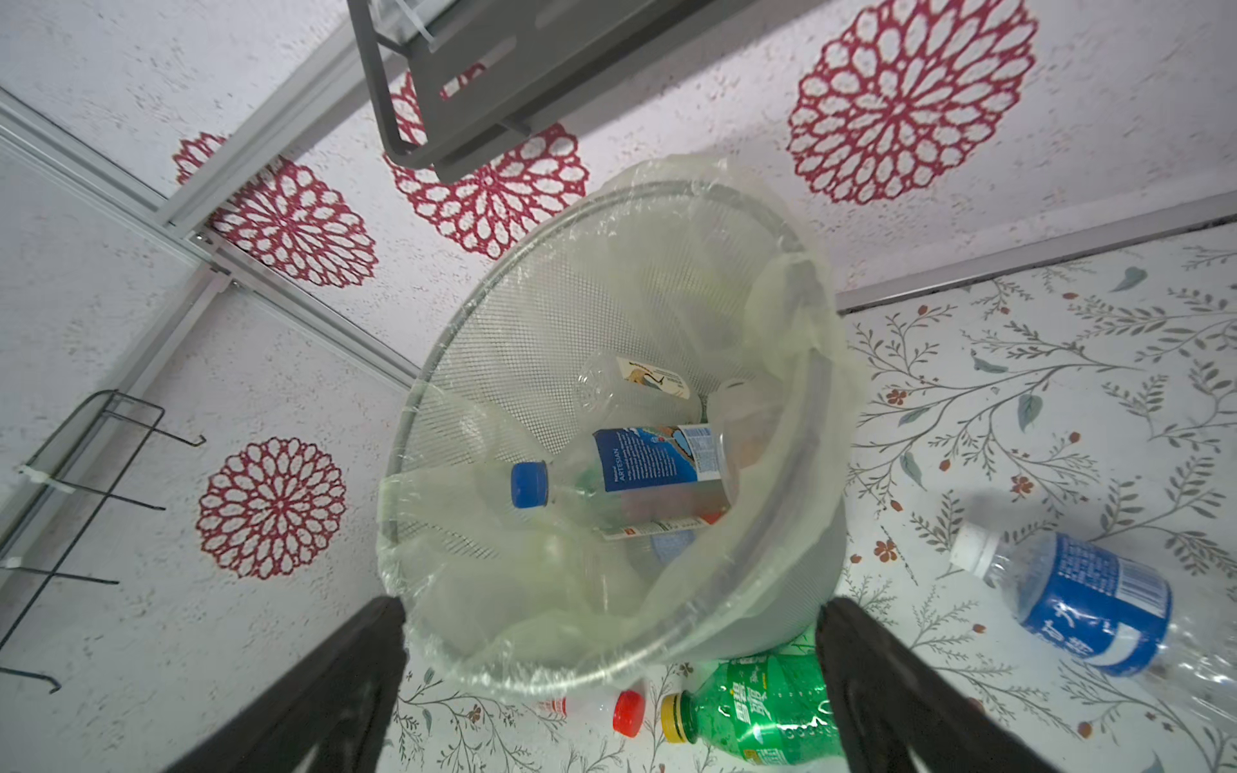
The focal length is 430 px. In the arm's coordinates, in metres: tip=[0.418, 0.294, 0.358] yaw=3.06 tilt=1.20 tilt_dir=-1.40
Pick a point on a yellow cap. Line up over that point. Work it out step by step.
Yellow cap: at (672, 723)
Where the gripper would land: (860, 706)
Gap right in the picture ≈ -0.131 m
Gap up in the picture ≈ -0.010 m
Picture right, in the arm's axes = (cos(yaw), sin(yaw)) = (cos(3.06), sin(3.06)) = (-0.997, 0.082)
Picture up, in the arm's axes = (-sin(yaw), cos(yaw)) = (-0.082, -0.997)
Move = gap right × picture right + gap up × picture up = -0.131 × (-0.997, 0.082) + (-0.010) × (-0.082, -0.997) = (0.131, -0.001) m
New position = tip + move = (0.418, 0.294) + (0.131, -0.001) = (0.549, 0.293) m
Distance to move = √(0.131² + (-0.001)²) = 0.131 m
Lined up before moving (within 0.02 m)? 0.131 ≥ 0.02, so no
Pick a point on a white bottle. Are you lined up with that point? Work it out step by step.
White bottle: at (1089, 600)
Where the gripper would land: (860, 706)
Gap right in the picture ≈ 0.141 m
Gap up in the picture ≈ 0.041 m
Picture right, in the arm's axes = (cos(yaw), sin(yaw)) = (cos(3.06), sin(3.06)) = (-0.997, 0.082)
Picture up, in the arm's axes = (-sin(yaw), cos(yaw)) = (-0.082, -0.997)
Move = gap right × picture right + gap up × picture up = 0.141 × (-0.997, 0.082) + 0.041 × (-0.082, -0.997) = (-0.144, -0.029) m
New position = tip + move = (0.418, 0.294) + (-0.144, -0.029) = (0.274, 0.265) m
Distance to move = √((-0.144)² + (-0.029)²) = 0.147 m
Lined up (within 0.02 m)? 0.147 ≥ 0.02, so no
